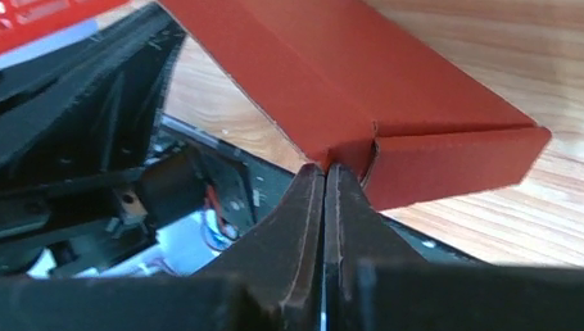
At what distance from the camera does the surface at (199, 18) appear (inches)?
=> The camera is 8.1 in from the surface at (199, 18).
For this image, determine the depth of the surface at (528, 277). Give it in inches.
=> It's about 1.3 in away.
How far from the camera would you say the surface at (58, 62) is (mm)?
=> 222 mm or so.
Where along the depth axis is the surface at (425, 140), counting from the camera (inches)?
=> Maybe 6.6 in.
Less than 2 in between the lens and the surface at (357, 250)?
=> Nope.
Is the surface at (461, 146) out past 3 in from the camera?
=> Yep.
